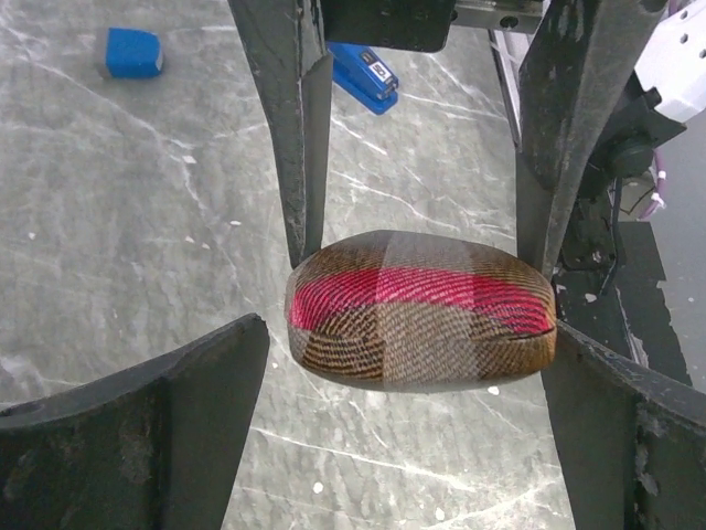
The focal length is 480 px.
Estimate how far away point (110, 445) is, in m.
0.074
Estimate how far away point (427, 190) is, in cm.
46.3
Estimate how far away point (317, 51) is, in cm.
12.3
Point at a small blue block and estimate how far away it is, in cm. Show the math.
Location: (130, 57)
Edges: (129, 29), (129, 77)
Apparent size = 77 - 29 = 48 px
Actual size: about 4.5 cm
Depth = focal length * actual size / apparent size = 480 * 4.5 / 48 = 45.0 cm
